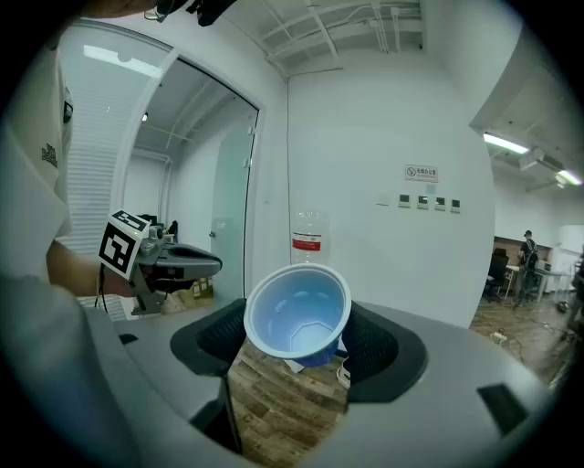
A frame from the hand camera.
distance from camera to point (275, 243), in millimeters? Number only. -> 1342
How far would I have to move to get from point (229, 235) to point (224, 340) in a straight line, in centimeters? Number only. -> 145.0
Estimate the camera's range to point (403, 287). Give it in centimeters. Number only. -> 79.5
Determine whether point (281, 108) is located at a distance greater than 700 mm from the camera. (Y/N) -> Y
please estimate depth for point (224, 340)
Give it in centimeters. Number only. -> 6.0
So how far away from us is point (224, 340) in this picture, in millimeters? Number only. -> 61
